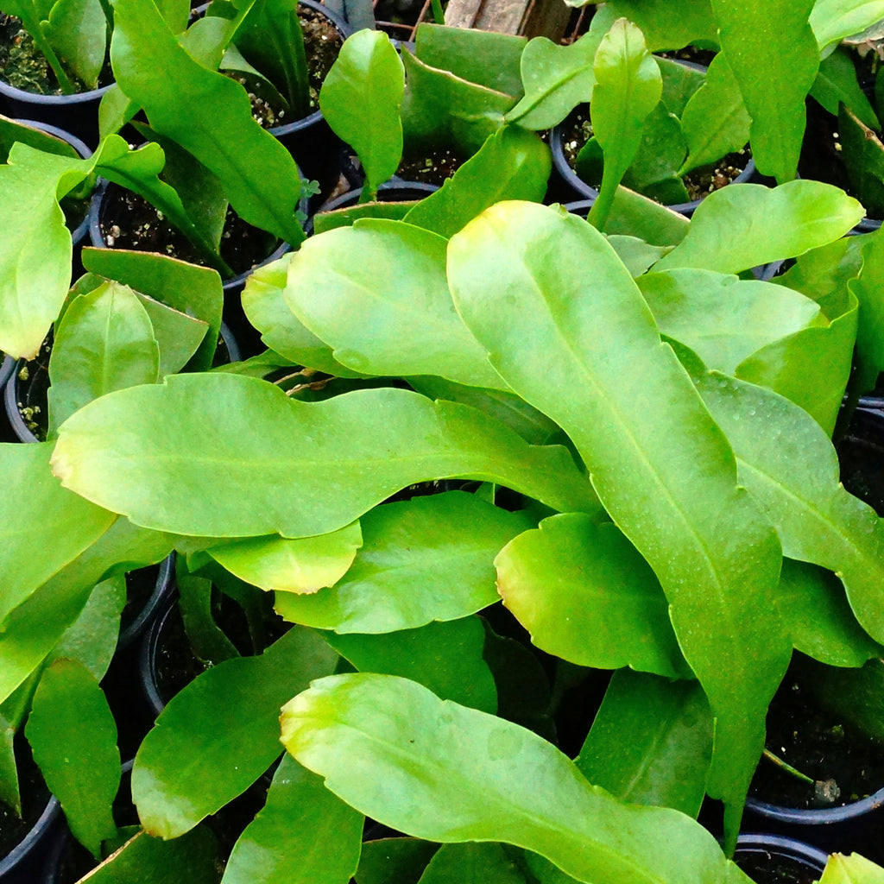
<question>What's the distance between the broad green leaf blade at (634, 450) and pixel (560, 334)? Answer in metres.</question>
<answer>0.049</answer>
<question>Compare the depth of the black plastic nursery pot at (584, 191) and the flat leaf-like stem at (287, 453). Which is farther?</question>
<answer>black plastic nursery pot</answer>
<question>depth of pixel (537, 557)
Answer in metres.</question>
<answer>0.496</answer>
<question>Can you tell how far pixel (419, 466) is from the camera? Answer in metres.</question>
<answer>0.518</answer>
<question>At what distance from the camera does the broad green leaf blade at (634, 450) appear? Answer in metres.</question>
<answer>0.498</answer>
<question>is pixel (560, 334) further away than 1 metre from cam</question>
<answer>No</answer>
